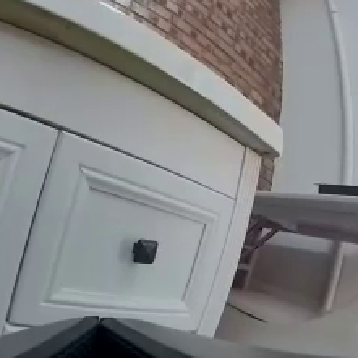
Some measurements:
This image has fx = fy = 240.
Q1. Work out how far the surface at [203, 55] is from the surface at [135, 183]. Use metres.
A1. About 0.956 metres.

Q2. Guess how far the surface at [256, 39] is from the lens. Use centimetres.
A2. Estimated at 136.3 centimetres.

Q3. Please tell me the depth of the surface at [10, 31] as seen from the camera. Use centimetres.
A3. That's 20.0 centimetres.

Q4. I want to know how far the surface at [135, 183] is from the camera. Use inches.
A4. Somewhere near 11.7 inches.

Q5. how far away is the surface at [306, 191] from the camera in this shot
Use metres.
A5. The surface at [306, 191] sits about 1.274 metres away.

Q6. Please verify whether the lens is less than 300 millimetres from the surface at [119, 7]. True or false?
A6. false

